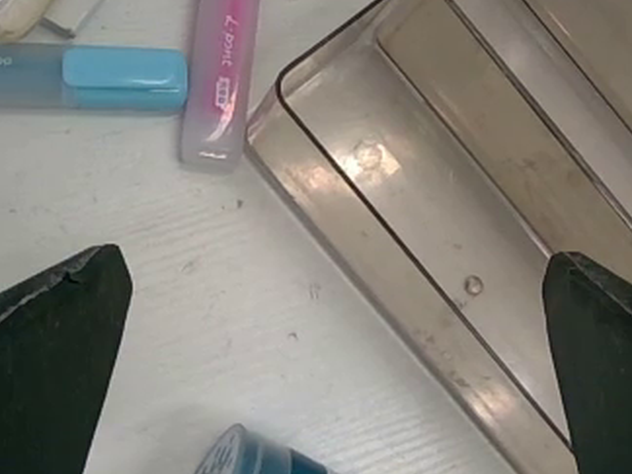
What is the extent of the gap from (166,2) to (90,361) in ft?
0.684

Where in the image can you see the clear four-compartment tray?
[609,116]

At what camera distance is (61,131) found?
0.289m

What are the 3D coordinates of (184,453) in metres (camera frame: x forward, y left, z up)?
(0.284, 0.047, -0.077)

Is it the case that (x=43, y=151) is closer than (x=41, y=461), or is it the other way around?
(x=41, y=461)

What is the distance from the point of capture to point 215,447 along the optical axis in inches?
10.72

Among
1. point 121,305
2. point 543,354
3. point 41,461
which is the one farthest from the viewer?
point 543,354

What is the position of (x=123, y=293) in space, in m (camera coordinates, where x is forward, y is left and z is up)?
(0.157, 0.038, -0.011)

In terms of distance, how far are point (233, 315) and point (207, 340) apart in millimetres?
13

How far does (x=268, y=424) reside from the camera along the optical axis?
0.965ft

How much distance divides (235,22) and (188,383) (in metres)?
0.139

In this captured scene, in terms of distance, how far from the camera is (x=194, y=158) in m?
0.298

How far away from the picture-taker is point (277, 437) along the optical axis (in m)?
0.294

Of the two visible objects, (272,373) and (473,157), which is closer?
(272,373)

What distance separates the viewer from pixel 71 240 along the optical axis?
0.284m

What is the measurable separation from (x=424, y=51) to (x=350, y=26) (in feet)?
0.226

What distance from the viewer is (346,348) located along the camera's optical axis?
12.11 inches

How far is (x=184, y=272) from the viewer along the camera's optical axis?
0.964ft
